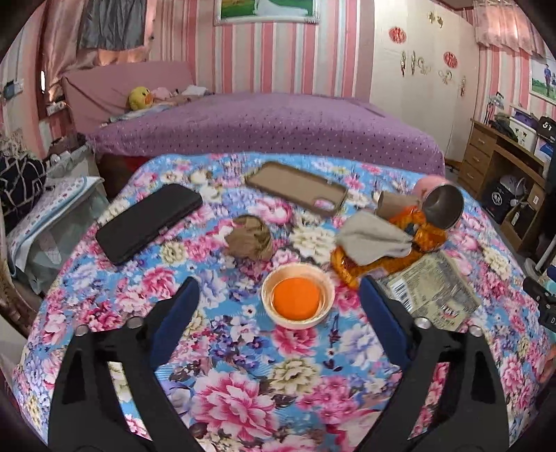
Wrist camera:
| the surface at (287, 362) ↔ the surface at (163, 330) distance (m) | 0.106 |
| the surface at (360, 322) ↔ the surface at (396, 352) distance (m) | 0.107 |
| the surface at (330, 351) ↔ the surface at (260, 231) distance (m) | 0.123 |
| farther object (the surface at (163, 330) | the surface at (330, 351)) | surface at (330, 351) |
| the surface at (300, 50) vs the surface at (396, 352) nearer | surface at (396, 352) |
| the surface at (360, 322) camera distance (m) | 0.159 |
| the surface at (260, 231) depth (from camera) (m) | 0.202 |
